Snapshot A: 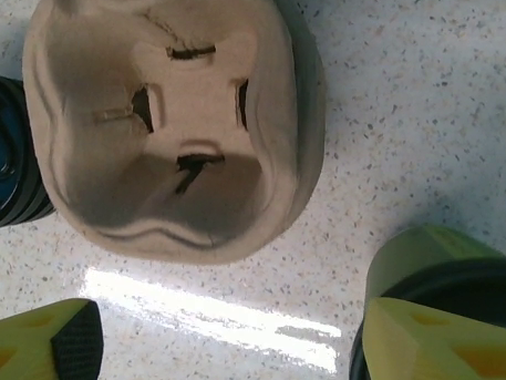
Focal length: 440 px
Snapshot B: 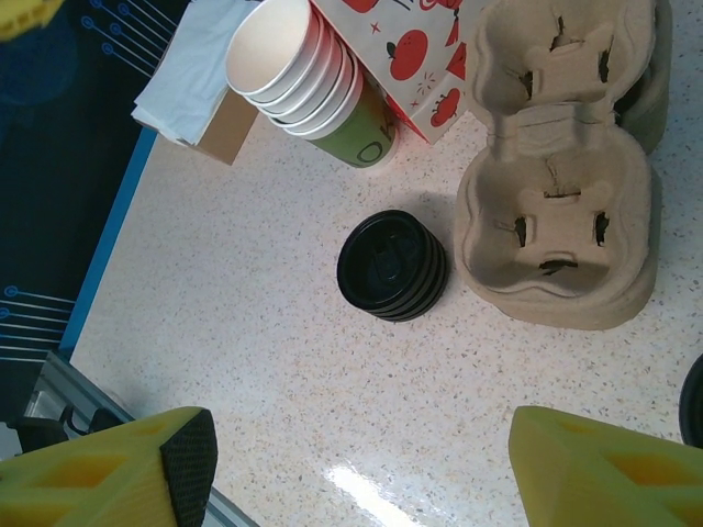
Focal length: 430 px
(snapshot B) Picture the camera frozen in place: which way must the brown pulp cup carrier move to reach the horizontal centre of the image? left
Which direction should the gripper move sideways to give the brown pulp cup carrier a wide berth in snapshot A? right
